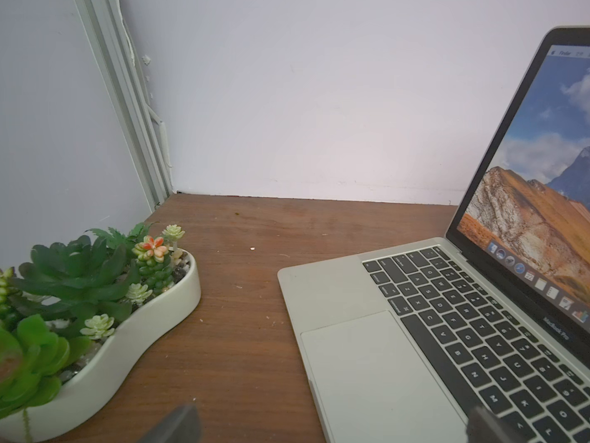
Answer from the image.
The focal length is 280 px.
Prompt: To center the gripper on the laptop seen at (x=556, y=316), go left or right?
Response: Right.

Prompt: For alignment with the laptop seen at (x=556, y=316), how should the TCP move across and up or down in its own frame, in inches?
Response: Right by 8.3 inches and down by 3.3 inches.

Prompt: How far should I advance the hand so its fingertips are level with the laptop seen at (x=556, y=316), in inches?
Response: About 5.6 inches.

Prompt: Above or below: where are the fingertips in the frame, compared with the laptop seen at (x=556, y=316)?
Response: Below.

